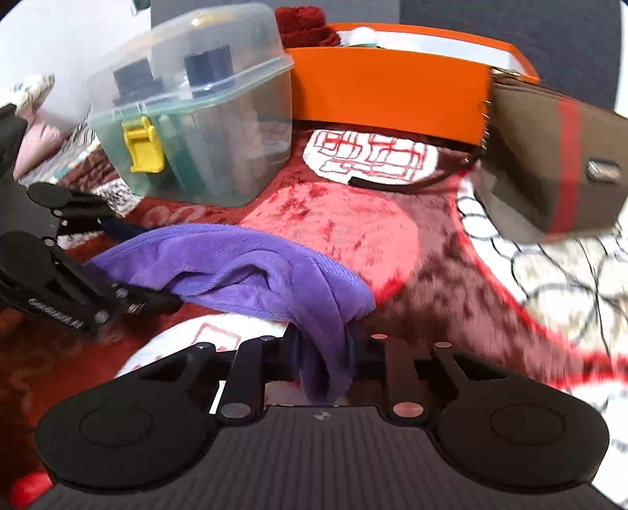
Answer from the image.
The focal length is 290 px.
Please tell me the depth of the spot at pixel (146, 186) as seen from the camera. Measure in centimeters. 28.5 cm
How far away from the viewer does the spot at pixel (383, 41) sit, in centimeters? 33.9 cm
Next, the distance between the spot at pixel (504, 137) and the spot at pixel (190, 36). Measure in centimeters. 24.1 cm
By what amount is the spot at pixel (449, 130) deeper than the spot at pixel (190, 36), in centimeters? 11.5 cm
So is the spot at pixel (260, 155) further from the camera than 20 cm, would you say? yes
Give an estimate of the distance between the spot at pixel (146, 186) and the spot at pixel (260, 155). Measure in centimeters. 14.4 cm
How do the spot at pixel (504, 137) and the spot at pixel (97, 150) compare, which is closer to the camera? the spot at pixel (504, 137)
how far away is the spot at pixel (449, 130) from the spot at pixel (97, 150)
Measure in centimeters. 57.4 cm
